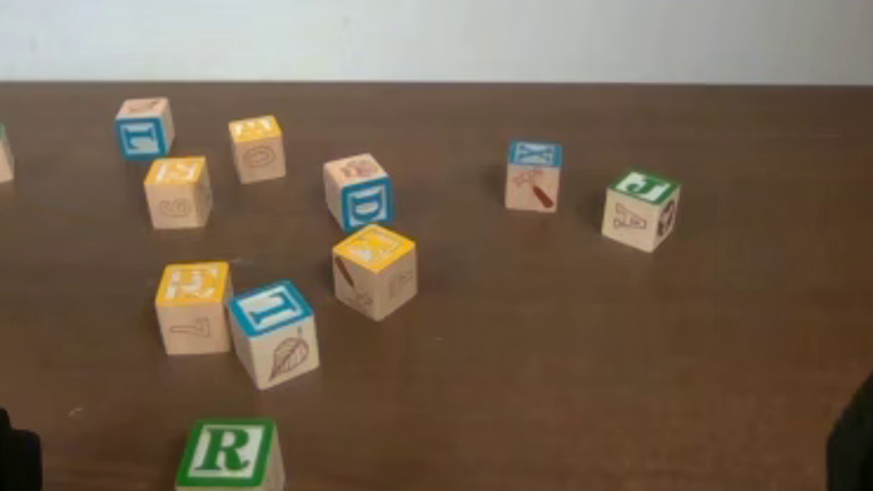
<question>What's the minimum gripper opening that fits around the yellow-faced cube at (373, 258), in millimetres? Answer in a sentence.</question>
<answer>The estimated width of the yellow-faced cube at (373, 258) is 41 millimeters.</answer>
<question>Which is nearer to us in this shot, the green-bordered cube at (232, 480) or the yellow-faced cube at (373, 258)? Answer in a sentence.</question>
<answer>Measured from the camera, the closer of the green-bordered cube at (232, 480) and the yellow-faced cube at (373, 258) is the green-bordered cube.</answer>
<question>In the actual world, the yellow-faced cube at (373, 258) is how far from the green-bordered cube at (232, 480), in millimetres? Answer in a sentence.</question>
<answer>The distance of the yellow-faced cube at (373, 258) from the green-bordered cube at (232, 480) is about 134 millimeters.</answer>
